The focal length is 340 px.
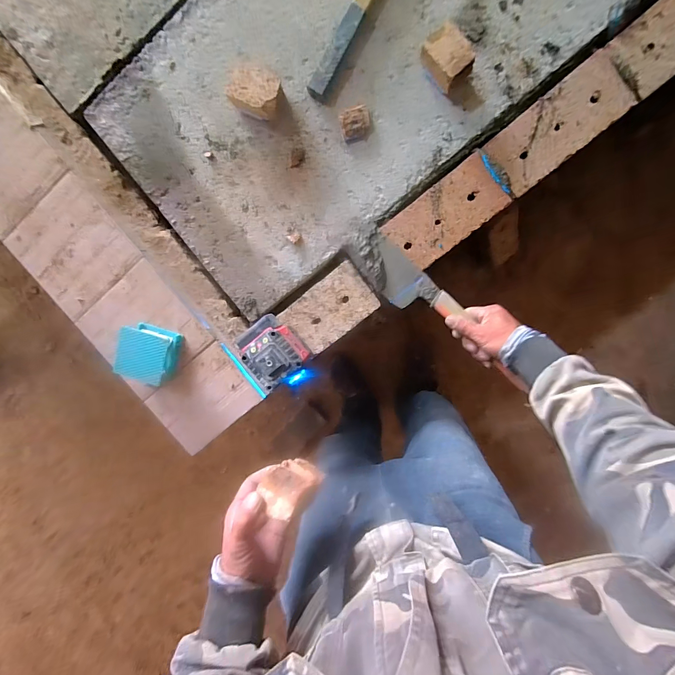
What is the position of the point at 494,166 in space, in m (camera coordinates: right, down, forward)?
(0.269, -0.291, 0.584)

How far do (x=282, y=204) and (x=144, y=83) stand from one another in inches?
13.26

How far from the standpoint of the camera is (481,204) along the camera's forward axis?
59.8 cm

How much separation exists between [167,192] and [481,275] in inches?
39.14

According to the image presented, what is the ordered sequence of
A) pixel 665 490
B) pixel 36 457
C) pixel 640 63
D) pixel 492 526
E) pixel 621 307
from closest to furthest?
pixel 665 490 → pixel 492 526 → pixel 640 63 → pixel 621 307 → pixel 36 457

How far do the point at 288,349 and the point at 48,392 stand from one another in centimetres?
146.4

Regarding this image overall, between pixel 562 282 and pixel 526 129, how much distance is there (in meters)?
0.788

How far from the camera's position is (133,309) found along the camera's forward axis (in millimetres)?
666

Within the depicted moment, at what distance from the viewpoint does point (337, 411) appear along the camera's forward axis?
131.8 centimetres

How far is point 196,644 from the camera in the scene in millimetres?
356

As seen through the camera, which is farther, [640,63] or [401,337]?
[401,337]

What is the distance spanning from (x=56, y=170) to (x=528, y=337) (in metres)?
0.879

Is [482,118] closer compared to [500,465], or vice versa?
[482,118]

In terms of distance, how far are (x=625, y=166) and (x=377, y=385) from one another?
1.170m

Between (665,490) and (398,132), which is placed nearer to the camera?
(665,490)

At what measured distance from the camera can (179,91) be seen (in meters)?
0.622

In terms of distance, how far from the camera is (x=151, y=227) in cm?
67.4

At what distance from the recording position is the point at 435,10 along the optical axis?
0.570 meters

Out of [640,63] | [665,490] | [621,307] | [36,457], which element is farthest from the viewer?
[36,457]

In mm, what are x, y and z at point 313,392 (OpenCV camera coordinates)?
(-94, 215, 1336)

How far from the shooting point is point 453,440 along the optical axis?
2.193 feet

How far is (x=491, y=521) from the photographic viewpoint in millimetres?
500

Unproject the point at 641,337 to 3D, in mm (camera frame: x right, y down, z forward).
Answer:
(1110, 1, 1249)
